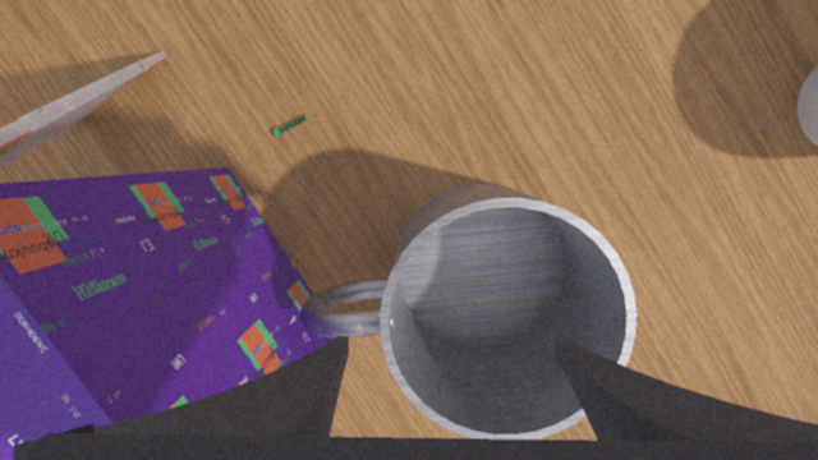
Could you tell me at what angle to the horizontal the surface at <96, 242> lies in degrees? 90
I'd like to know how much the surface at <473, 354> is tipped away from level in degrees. 89
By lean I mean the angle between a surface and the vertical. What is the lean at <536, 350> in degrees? 0
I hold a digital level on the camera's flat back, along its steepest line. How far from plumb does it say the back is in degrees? 81
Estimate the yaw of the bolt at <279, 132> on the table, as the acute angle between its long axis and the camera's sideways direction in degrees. 26
